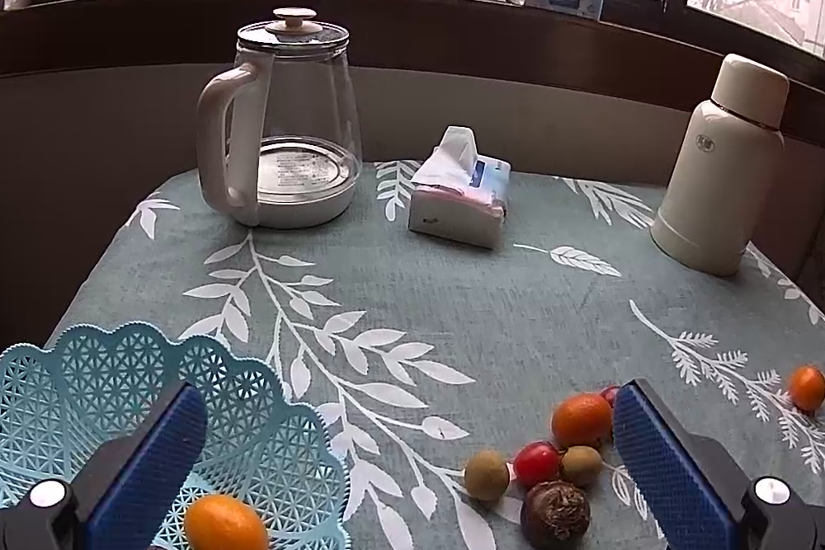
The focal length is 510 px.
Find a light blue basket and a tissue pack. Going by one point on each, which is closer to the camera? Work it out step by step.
Light blue basket: at (28, 420), depth ≈ 21.5 cm
Tissue pack: at (459, 190), depth ≈ 49.5 cm
Depths: 21.5 < 49.5
Answer: light blue basket
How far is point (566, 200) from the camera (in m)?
0.618
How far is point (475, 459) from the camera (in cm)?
26.9
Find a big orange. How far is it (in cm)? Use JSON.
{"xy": [225, 532], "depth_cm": 19.3}
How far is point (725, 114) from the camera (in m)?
0.461
